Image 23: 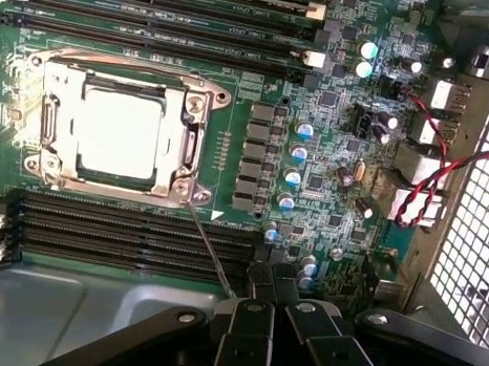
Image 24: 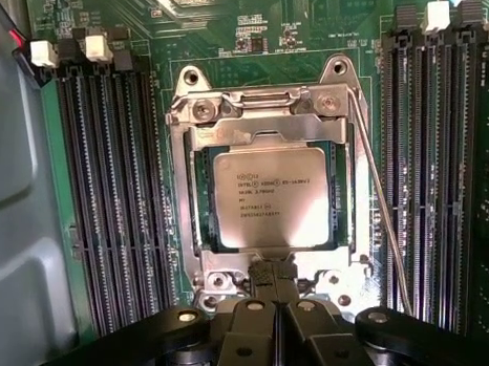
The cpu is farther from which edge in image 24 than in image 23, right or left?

left

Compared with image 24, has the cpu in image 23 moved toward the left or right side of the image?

left

